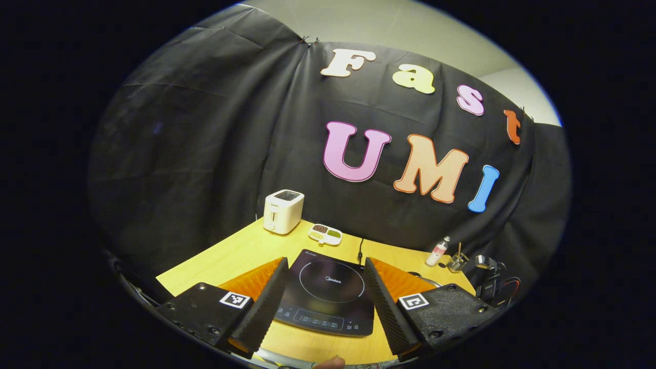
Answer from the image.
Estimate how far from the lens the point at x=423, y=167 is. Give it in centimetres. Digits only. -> 66.9
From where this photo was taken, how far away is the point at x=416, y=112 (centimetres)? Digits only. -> 64.0
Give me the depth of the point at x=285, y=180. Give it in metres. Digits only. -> 0.868
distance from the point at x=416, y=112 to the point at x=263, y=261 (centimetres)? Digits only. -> 97.4
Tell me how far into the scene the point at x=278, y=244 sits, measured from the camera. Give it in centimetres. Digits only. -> 60.0
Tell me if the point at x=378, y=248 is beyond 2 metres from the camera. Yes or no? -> No
